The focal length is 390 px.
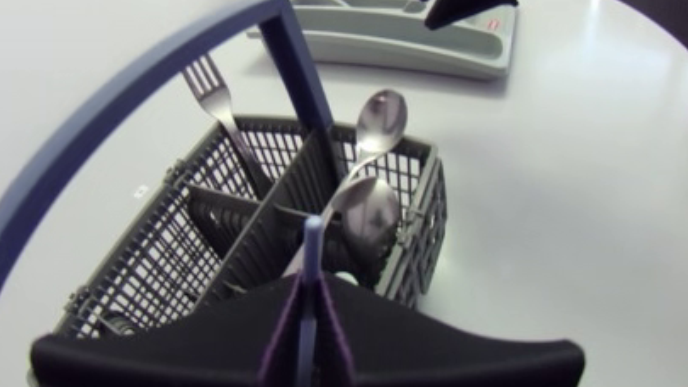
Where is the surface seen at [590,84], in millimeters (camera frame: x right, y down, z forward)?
(313, -133, 400)

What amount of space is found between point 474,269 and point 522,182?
0.331 ft

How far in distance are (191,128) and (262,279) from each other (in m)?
0.338

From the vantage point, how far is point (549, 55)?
17.77 inches

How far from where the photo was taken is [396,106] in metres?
0.201

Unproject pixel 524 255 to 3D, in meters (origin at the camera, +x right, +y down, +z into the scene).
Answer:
(0.142, 0.049, 0.277)

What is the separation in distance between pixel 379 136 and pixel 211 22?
0.107 metres

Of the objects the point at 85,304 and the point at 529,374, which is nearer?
the point at 529,374

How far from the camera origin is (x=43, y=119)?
48.0 centimetres

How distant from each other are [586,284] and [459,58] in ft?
0.908

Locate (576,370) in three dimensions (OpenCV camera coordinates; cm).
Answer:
(3.2, 2.4, 4.2)

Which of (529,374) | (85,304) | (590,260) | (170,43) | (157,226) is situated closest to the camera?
(529,374)

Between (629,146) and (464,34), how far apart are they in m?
0.253

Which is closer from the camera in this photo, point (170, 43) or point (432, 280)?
point (170, 43)

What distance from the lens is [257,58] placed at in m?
0.564

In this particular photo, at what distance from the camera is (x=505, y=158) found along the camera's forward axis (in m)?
0.344

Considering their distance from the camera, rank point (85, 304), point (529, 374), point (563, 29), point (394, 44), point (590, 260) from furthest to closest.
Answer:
1. point (563, 29)
2. point (394, 44)
3. point (590, 260)
4. point (85, 304)
5. point (529, 374)

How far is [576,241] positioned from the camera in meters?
0.273

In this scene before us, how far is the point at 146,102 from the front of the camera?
1.781 feet

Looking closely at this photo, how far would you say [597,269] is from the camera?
0.830 ft

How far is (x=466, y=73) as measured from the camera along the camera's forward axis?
16.85 inches

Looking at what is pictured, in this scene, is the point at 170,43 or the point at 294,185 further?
the point at 294,185

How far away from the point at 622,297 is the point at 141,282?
33.8cm
